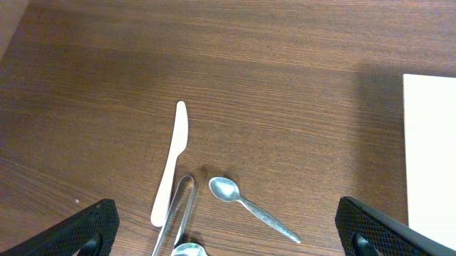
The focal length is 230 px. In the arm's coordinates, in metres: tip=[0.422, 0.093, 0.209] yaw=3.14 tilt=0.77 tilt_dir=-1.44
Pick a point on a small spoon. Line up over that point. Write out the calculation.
Small spoon: at (245, 203)
Where the gripper would land: (248, 203)
Offset right in the image ≈ -0.005 m
Offset up in the image ≈ 0.001 m
Image right, in the arm's axes = (cos(yaw), sin(yaw)) = (cos(3.14), sin(3.14)) = (-1.000, 0.002)
Image up, in the arm's axes = (-sin(yaw), cos(yaw)) = (-0.002, -1.000)
Move = offset right × image right + offset up × image up = -0.005 × (-1.000, 0.002) + 0.001 × (-0.002, -1.000) = (0.005, -0.001) m
Goal = tip + move = (0.422, 0.093) + (0.005, -0.001) = (0.427, 0.092) m
Distance to move = √(0.005² + (-0.001)²) = 0.005 m
Lined up to begin with (within 0.02 m)? 0.005 < 0.02, so yes
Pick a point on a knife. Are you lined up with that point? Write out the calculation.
Knife: at (171, 163)
Where the gripper would land: (248, 203)
Offset right in the image ≈ -0.109 m
Offset up in the image ≈ 0.053 m
Image right, in the arm's axes = (cos(yaw), sin(yaw)) = (cos(3.14), sin(3.14)) = (-1.000, 0.002)
Image up, in the arm's axes = (-sin(yaw), cos(yaw)) = (-0.002, -1.000)
Move = offset right × image right + offset up × image up = -0.109 × (-1.000, 0.002) + 0.053 × (-0.002, -1.000) = (0.109, -0.053) m
Goal = tip + move = (0.422, 0.093) + (0.109, -0.053) = (0.531, 0.040) m
Distance to move = √(0.109² + (-0.053)²) = 0.121 m
Lined up (within 0.02 m)? 0.121 ≥ 0.02, so no
